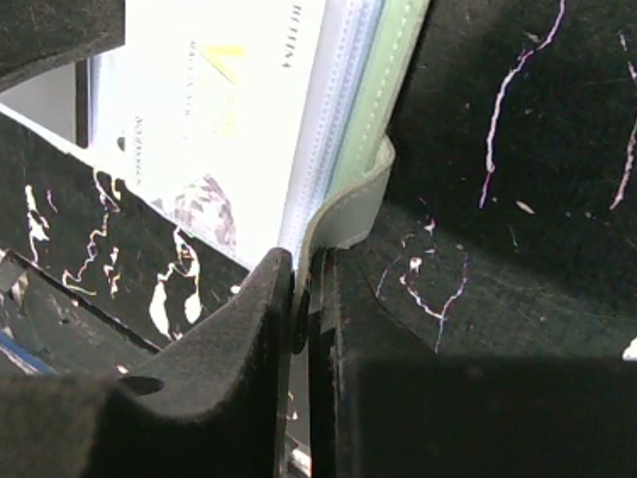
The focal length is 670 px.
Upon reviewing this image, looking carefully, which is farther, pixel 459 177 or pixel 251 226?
pixel 251 226

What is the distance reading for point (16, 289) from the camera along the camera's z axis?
31.0 cm

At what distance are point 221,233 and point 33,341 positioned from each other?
0.186 meters

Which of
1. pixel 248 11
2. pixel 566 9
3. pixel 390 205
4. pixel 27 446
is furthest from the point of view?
pixel 390 205

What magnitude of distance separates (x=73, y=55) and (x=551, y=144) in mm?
115

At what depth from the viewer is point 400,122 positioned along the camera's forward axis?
0.155 metres

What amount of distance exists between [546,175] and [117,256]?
0.535 feet

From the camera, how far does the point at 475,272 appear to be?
167 mm

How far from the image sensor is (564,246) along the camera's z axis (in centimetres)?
15.0

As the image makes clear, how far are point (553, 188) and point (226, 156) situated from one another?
8.1cm

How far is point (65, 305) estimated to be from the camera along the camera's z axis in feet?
0.964

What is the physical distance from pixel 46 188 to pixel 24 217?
0.091ft

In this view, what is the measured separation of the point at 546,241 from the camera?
0.499 ft

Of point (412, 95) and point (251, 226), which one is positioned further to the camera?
point (251, 226)

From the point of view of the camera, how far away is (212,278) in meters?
0.225

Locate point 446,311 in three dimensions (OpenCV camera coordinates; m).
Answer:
(0.034, 0.019, 0.179)

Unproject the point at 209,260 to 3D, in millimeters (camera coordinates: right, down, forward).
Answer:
(-36, 7, 221)

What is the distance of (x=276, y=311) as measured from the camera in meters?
0.113

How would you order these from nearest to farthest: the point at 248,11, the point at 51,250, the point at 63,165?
the point at 248,11 < the point at 63,165 < the point at 51,250

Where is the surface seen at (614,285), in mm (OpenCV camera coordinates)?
(67, 10, 149)

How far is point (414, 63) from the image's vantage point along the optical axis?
0.145 metres

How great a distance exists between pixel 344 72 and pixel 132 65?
62mm

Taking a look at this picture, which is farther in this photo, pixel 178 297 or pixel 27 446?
pixel 178 297
